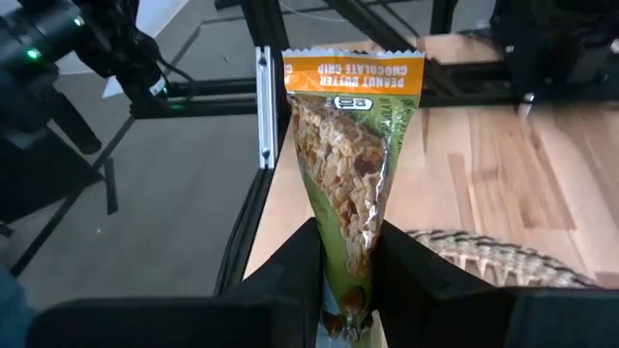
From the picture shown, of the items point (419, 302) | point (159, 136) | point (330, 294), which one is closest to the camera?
point (419, 302)

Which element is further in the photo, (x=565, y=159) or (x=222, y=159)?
(x=222, y=159)

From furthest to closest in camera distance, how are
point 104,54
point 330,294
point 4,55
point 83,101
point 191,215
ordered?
point 83,101 → point 191,215 → point 104,54 → point 4,55 → point 330,294

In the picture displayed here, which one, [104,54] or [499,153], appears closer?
[499,153]

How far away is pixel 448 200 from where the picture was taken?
0.342m

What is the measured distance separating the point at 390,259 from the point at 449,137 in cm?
36.0

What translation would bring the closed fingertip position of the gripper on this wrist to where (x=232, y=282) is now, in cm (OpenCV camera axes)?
(-9.5, 9.5, 21.7)

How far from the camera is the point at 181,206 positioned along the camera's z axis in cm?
156.0

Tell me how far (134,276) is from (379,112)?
153.7cm

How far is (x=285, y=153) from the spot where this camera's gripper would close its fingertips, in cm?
33.8

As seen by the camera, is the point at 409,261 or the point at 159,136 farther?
the point at 159,136

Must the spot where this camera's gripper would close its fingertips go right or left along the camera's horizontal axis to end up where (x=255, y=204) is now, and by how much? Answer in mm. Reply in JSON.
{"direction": "left", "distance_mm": 83}

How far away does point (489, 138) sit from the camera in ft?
1.263

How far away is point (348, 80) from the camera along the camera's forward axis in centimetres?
9.5

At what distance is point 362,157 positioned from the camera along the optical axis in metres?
0.089

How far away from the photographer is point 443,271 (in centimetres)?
6.7

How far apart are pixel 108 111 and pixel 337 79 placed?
275.5 centimetres

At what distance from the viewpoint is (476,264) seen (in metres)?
0.283

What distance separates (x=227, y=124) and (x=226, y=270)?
1706 mm

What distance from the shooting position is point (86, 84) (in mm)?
2713

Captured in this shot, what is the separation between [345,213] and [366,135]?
2.3 centimetres

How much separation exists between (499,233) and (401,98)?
0.276 m

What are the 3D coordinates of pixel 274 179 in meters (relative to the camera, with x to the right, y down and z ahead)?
(-0.052, 0.008, 0.414)

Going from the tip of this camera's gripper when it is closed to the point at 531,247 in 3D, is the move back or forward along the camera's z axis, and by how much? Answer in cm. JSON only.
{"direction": "forward", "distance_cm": 18.3}

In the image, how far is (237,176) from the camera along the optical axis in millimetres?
1637

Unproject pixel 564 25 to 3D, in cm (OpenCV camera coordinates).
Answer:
(28.5, -16.8, 35.6)

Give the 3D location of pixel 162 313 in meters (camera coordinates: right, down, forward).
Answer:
(-0.017, 0.016, 0.036)
